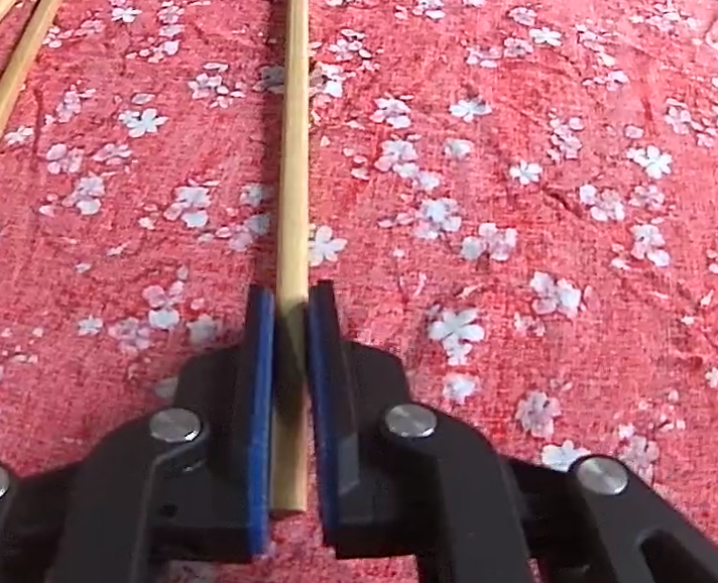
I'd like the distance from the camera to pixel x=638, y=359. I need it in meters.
0.129 meters

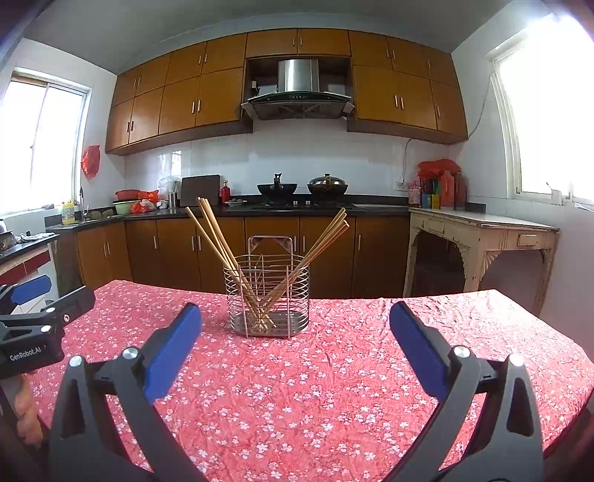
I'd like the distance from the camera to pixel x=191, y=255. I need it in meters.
1.581 meters

